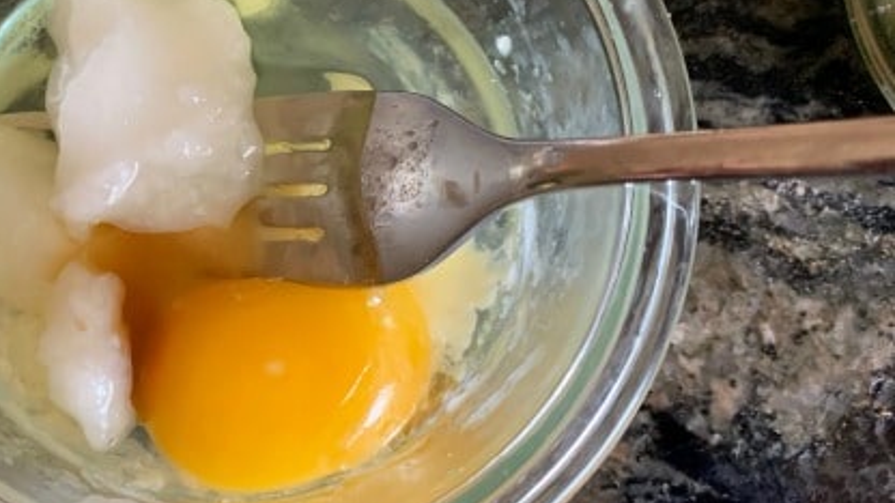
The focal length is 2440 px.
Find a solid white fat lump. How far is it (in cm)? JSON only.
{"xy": [149, 102], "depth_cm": 33.2}
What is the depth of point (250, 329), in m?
0.334
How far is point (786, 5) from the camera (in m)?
0.363
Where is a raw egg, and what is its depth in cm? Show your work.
Pixel: (278, 379)
Endpoints: (134, 400), (429, 357)
Span in the image = √((429 − 134)² + (400 − 357)²) = 298 px
Physical span ≈ 4.1 cm
Distance from the camera = focal length × physical span / span in the image = 2440 × 4.1 / 298 = 33.6 cm
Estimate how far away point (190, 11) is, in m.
0.340
